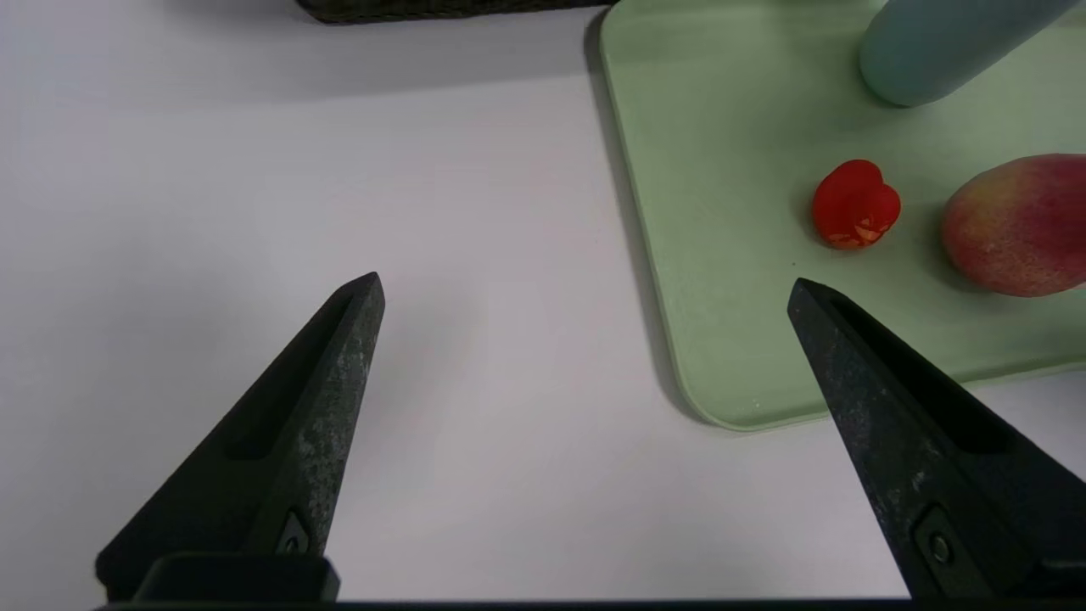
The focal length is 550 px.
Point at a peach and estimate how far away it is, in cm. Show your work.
Location: (1016, 210)
Edge pixels: (1013, 160), (1013, 294)
Size in pixels = 294 - 160 = 134 px
True size ≈ 7.1 cm
Depth = focal length × true size / size in pixels = 550 × 7.1 / 134 = 29.1 cm
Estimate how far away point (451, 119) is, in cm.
31.8
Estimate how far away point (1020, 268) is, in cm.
28.0
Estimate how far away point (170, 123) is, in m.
0.300
